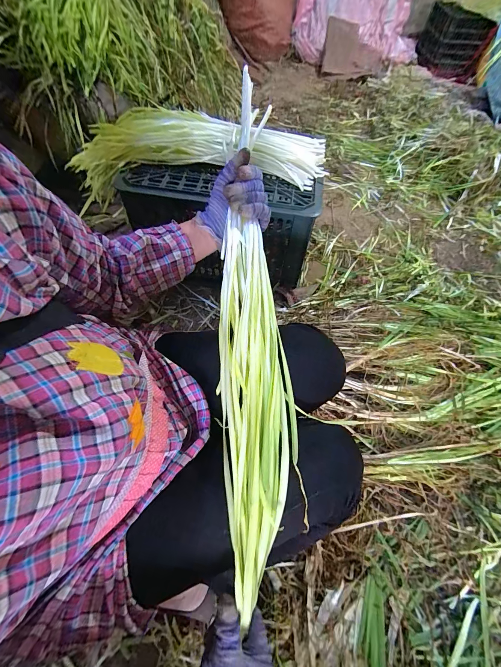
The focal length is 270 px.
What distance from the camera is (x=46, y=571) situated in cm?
18.2

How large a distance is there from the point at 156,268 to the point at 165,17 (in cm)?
92.9

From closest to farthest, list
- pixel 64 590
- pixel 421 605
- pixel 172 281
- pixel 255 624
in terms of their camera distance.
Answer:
pixel 64 590 → pixel 255 624 → pixel 172 281 → pixel 421 605

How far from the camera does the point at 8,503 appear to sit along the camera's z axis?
152 millimetres

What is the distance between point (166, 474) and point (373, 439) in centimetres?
49.9

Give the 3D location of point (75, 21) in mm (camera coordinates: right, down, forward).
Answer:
(-430, -770, 665)

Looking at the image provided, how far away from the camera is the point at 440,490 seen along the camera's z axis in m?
0.585

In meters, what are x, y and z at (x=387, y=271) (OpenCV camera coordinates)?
(0.468, -0.213, 0.920)

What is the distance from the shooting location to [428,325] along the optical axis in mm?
700

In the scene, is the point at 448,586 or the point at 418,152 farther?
the point at 418,152

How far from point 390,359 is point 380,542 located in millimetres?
368

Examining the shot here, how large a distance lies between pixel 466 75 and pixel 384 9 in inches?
27.24

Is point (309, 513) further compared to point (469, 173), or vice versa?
point (469, 173)

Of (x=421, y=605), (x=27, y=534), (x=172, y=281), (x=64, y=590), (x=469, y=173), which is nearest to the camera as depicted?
(x=27, y=534)

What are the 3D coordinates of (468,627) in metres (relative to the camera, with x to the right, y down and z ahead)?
(0.387, 0.523, 0.480)

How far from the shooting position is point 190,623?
483 mm

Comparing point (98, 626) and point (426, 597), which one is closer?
point (98, 626)

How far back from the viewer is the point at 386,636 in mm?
453

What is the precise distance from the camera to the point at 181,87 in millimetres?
882

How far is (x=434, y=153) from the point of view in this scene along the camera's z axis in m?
1.141

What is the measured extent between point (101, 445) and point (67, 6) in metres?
1.043

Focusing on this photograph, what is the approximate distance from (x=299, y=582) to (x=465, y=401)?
515mm

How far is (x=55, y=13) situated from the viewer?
647 mm
